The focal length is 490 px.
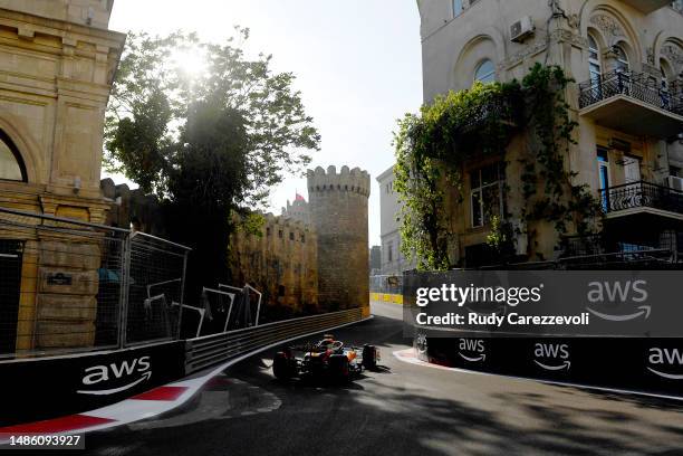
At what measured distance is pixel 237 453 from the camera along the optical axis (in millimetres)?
4961

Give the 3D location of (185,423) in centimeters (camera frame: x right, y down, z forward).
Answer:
(-199, 249, 628)

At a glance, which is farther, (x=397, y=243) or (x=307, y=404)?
(x=397, y=243)

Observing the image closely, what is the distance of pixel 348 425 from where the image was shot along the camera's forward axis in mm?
6215

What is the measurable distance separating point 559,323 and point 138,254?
9281 millimetres

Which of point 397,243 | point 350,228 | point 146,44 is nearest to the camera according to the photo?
point 146,44

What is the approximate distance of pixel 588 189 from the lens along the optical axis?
562 inches

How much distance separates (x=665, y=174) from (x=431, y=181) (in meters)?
7.81

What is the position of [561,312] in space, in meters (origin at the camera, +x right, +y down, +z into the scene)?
(5.19, 1.99, 11.59)

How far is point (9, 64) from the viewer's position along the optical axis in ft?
37.3

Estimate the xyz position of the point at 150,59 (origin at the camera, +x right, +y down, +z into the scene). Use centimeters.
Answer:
(-927, -813, 2381)

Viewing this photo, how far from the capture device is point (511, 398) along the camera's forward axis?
8164 millimetres

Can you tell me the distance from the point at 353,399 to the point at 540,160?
982 cm

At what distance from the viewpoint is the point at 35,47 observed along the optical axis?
11.6m

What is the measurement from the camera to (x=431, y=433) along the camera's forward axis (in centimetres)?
582

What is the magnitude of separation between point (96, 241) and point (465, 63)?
15.8 m

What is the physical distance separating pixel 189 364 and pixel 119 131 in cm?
1538

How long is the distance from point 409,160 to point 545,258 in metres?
5.83

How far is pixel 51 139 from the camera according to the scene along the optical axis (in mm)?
11586

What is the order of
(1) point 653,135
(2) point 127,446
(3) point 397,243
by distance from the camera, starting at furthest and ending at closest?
(3) point 397,243, (1) point 653,135, (2) point 127,446

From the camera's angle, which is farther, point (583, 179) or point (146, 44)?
point (146, 44)

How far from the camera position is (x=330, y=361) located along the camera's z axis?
31.7 ft
